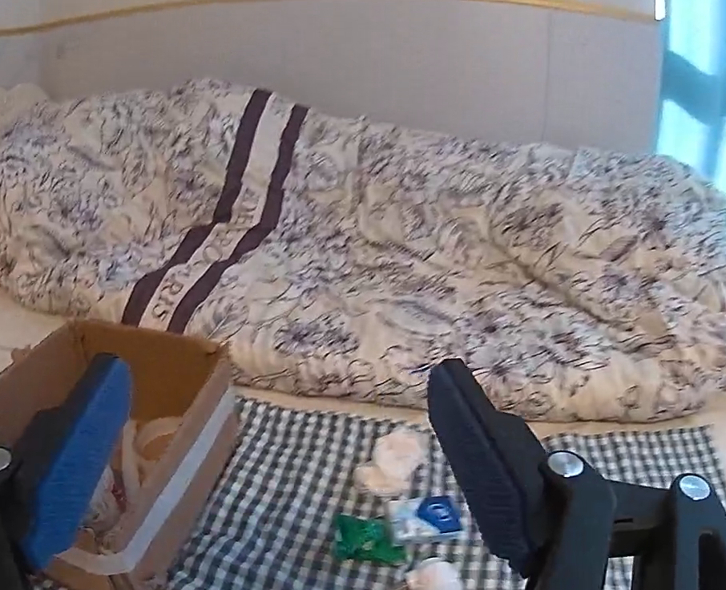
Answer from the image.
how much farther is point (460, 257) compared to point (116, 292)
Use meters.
0.129
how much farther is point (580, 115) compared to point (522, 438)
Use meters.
1.021
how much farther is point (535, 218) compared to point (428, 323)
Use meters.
0.114
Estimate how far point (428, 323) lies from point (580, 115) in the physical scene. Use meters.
0.825
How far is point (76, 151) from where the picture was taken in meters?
0.858
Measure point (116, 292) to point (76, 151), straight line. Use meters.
0.380
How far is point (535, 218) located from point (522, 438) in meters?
0.740
